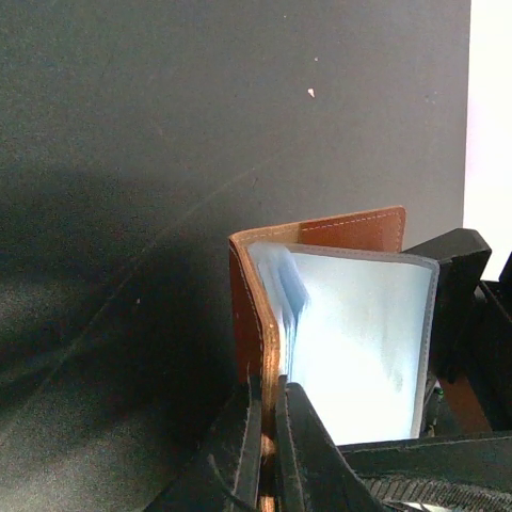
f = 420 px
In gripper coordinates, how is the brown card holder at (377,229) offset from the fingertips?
right by 4.2 cm, then up by 1.1 cm, then forward by 8.1 cm
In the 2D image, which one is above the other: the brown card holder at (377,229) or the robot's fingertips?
the brown card holder at (377,229)
